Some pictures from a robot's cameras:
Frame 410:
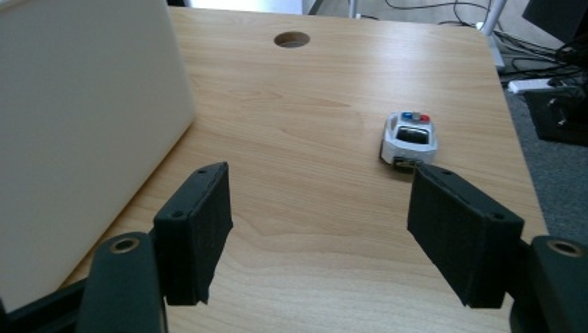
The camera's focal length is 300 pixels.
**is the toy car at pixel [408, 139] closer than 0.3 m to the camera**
Yes

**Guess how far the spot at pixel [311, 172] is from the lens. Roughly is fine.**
Approx. 0.25 m

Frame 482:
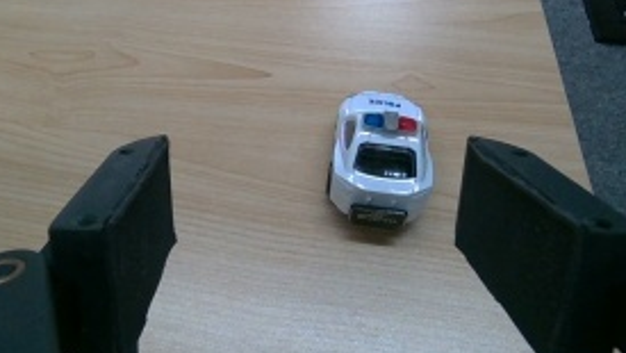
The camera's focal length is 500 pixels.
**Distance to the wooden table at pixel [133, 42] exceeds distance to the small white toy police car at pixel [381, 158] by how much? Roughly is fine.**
Approx. 0.07 m

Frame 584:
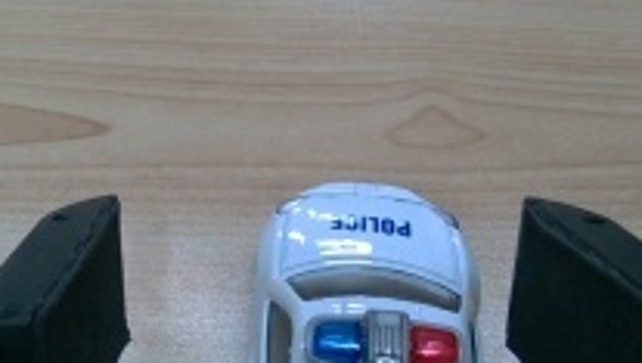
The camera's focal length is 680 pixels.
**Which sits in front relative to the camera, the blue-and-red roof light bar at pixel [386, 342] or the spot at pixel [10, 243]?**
The blue-and-red roof light bar at pixel [386, 342]

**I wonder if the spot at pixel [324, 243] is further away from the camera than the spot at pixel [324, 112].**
No

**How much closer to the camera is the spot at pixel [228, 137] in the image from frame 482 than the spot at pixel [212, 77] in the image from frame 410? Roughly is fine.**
0.12 m

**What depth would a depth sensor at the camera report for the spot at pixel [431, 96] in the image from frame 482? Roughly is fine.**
Approx. 0.25 m

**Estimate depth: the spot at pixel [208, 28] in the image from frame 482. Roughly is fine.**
Approx. 0.27 m

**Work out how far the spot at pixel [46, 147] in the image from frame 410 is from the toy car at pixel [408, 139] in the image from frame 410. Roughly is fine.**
Approx. 0.23 m

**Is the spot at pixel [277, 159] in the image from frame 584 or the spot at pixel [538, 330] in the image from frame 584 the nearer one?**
The spot at pixel [538, 330] in the image from frame 584

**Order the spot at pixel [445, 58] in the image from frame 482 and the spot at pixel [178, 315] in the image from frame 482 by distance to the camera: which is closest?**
The spot at pixel [178, 315] in the image from frame 482

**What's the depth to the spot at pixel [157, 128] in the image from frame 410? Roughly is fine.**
Approx. 0.24 m

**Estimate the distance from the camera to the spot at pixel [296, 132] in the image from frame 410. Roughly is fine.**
Approx. 0.28 m

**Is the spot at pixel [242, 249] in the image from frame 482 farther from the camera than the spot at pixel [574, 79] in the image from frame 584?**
Yes

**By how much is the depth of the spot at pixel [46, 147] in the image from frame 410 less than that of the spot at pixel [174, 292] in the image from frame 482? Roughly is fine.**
0.04 m

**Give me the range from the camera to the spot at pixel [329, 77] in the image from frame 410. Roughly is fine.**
Approx. 0.34 m

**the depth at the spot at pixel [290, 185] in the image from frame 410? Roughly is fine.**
Approx. 0.24 m

